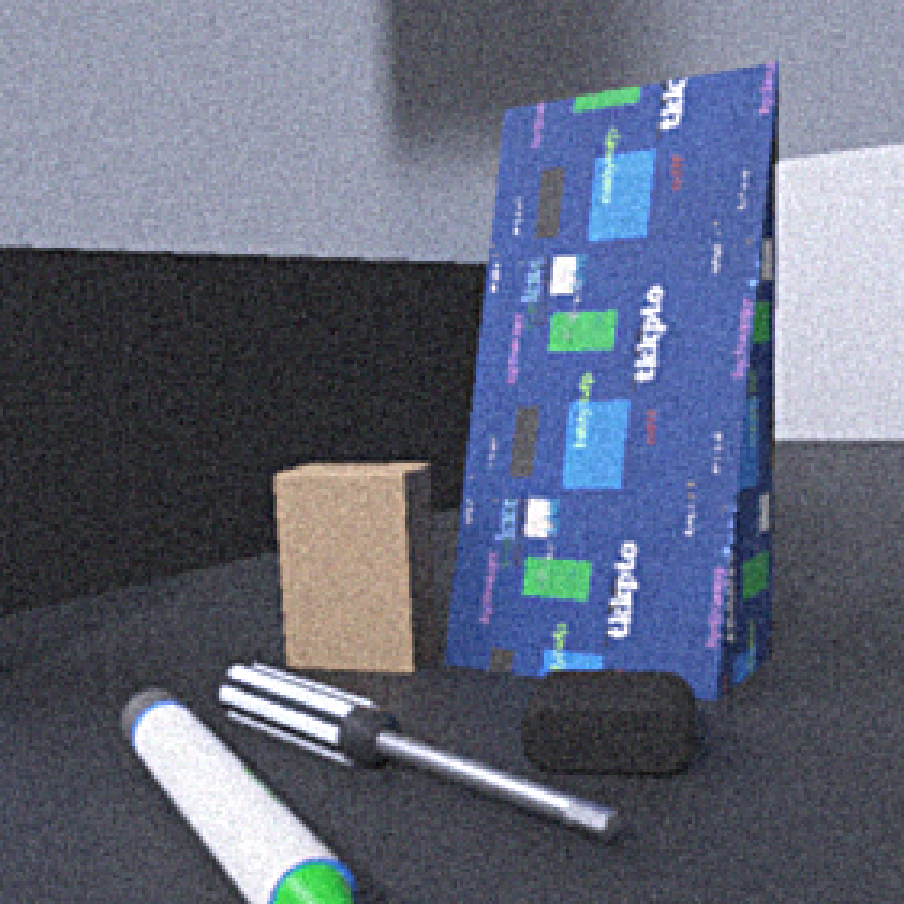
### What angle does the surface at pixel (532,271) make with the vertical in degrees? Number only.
16

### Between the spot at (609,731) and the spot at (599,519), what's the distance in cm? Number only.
10.0

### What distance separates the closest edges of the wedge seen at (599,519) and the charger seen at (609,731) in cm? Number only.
2.4

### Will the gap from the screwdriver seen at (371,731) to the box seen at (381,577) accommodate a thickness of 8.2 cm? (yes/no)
no

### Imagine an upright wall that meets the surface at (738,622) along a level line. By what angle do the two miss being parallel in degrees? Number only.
1

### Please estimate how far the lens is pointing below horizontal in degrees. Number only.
5

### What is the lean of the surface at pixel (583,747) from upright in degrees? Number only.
0

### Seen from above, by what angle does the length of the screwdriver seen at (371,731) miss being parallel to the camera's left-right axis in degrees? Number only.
48

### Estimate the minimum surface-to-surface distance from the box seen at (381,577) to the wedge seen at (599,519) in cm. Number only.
0.6

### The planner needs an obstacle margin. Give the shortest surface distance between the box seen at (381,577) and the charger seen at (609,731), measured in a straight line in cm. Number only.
6.6

